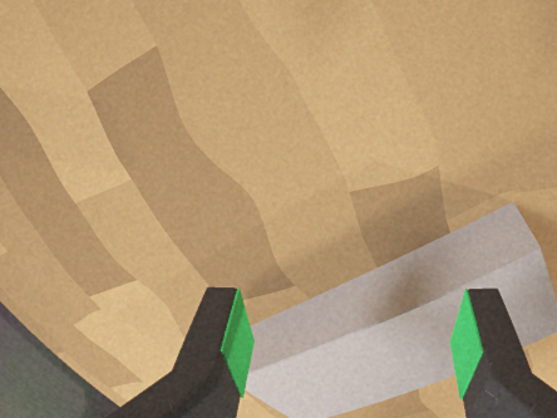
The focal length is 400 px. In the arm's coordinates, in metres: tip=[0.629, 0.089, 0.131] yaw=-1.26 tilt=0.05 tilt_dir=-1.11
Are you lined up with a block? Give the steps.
Block: at (399, 321)
Spot straight below the gripper: (346, 208)
Error right in the image ≈ 0.020 m
Error up in the image ≈ -0.033 m
Image right, in the arm's axes = (cos(yaw), sin(yaw)) = (cos(-1.26), sin(-1.26)) = (0.306, -0.952)
Image up, in the arm's axes = (-sin(yaw), cos(yaw)) = (0.952, 0.306)
Move = error right × image right + error up × image up = 0.020 × (0.306, -0.952) + (-0.033) × (0.952, 0.306) = (-0.025, -0.029) m
Goal = tip + move = (0.629, 0.089) + (-0.025, -0.029) = (0.604, 0.060) m
Distance to move = √((-0.025)² + (-0.029)²) = 0.038 m
Lined up (within 0.02 m)? 0.038 ≥ 0.02, so no
